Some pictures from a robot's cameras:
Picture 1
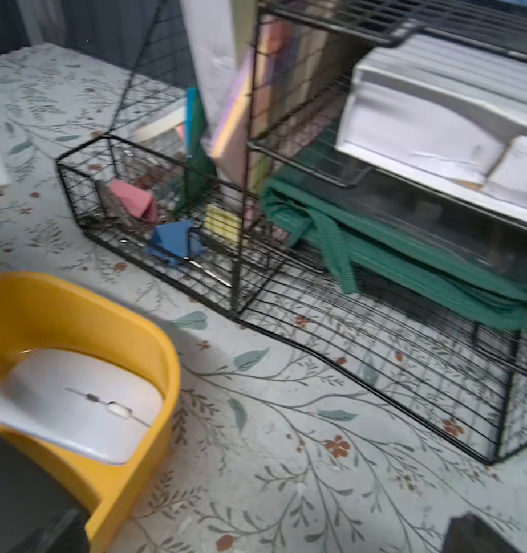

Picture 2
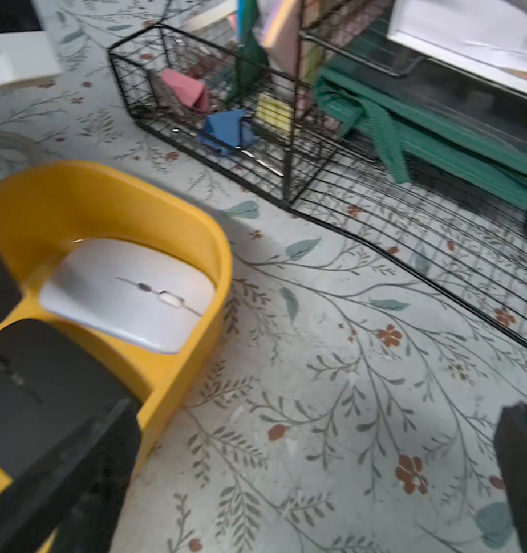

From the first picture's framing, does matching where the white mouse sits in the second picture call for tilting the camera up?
no

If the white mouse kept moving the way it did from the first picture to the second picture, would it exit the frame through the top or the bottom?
the top

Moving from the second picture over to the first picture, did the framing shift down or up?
up

